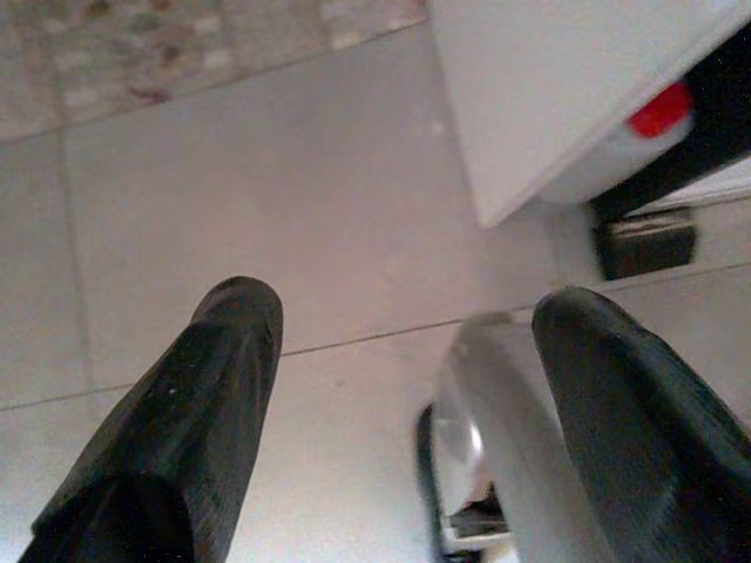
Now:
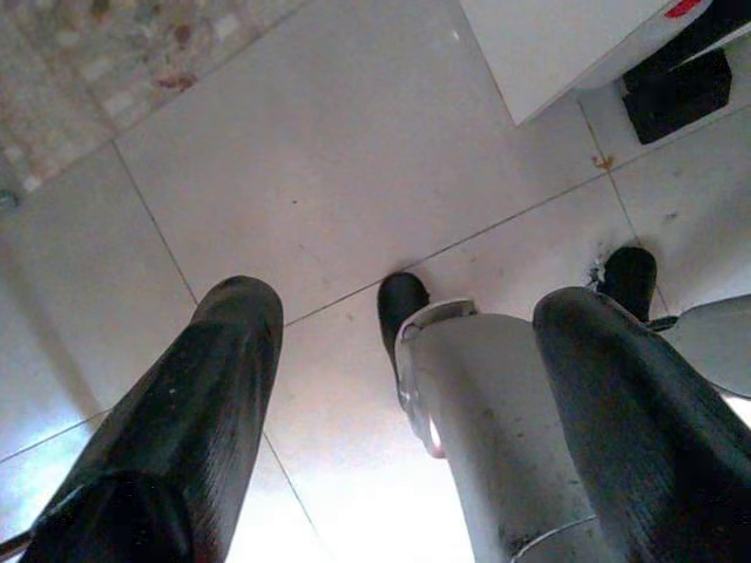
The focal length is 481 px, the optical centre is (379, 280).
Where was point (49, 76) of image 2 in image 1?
[19, 53]
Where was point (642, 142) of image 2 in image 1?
[603, 278]
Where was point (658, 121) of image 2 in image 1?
[622, 260]
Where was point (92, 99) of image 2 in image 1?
[55, 86]
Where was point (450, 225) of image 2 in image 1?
[387, 313]
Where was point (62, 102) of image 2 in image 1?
[22, 80]
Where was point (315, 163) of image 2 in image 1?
[263, 211]
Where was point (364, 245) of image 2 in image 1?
[289, 310]
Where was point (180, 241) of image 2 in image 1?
[91, 251]
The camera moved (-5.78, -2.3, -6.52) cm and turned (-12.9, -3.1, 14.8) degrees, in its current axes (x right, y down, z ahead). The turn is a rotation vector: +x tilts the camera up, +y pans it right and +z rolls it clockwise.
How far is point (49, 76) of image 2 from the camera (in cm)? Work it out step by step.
In image 1: (19, 53)
Lens distortion: small
Without the rotation = (19, 53) rotated by (12.9, 3.1, -14.8) degrees = (-44, 29)
Disparity in x = -44 − 49 = -93 px
Pixels from centre = -44 − 379 = -423 px
Depth = (focal length × move right − pixels from centre × move ahead) / disparity = (481 × (-5.78) − (-423) × (-6.52)) / (-93) = (-2780.18 − 2757.96) / (-93) = -5538.14 / (-93) = 59.5 cm
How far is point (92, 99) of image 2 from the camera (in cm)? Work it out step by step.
In image 1: (55, 86)
Lens distortion: small
Without the rotation = (55, 86) rotated by (12.9, 3.1, -14.8) degrees = (6, 55)
Disparity in x = 6 − 92 = -86 px
Pixels from centre = 6 − 379 = -373 px
Depth = (focal length × move right − pixels from centre × move ahead) / disparity = (481 × (-5.78) − (-373) × (-6.52)) / (-86) = (-2780.18 − 2431.96) / (-86) = -5212.14 / (-86) = 60.6 cm
